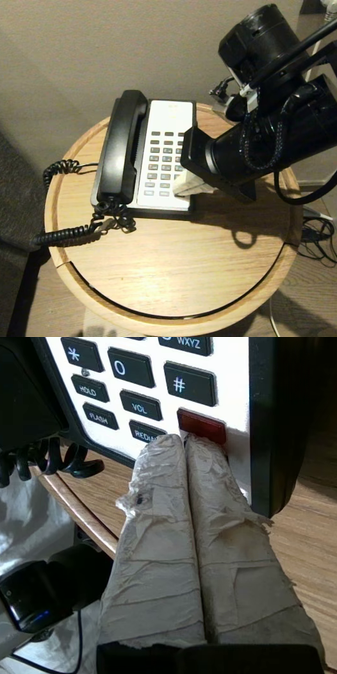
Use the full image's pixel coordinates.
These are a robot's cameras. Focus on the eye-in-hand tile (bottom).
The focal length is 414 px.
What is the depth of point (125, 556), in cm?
8.1
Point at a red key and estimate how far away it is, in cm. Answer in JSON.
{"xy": [202, 426], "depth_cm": 11.9}
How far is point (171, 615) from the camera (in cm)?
7.1
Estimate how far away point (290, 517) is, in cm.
16.7
